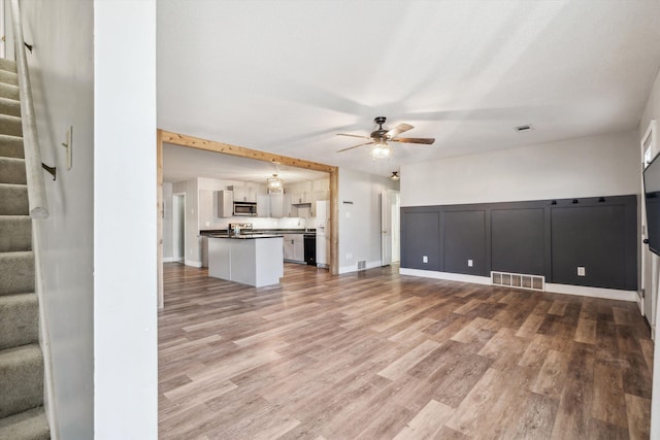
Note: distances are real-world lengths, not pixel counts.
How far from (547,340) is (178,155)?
6398 millimetres

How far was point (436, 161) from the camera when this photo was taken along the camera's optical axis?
6512 mm

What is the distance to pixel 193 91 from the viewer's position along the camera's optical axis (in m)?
3.11

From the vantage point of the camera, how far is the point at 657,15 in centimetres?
201

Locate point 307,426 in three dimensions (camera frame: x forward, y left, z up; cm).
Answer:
(177, 13, -123)

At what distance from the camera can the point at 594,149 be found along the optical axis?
15.7ft

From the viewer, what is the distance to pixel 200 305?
14.0ft

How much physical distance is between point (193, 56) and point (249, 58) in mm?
455

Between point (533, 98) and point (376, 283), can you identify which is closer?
point (533, 98)

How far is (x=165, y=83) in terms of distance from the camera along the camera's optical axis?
9.70ft

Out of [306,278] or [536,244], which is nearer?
[536,244]

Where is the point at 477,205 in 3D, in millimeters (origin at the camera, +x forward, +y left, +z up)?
(5953, -2958, 289)

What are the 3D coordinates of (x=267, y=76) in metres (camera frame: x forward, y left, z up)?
(2.83, 0.59, 1.36)

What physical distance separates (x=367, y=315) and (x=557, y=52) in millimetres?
3240

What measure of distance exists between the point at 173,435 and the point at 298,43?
9.04ft

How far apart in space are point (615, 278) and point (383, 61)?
197 inches

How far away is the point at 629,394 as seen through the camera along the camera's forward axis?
6.85ft

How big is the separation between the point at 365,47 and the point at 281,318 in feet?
9.96

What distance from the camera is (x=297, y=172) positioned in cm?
793

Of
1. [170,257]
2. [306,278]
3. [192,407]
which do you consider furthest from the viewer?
[170,257]

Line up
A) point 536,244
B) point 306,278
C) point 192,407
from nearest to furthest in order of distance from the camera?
point 192,407 < point 536,244 < point 306,278

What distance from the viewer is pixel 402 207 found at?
7.05 metres

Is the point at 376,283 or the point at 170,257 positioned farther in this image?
the point at 170,257
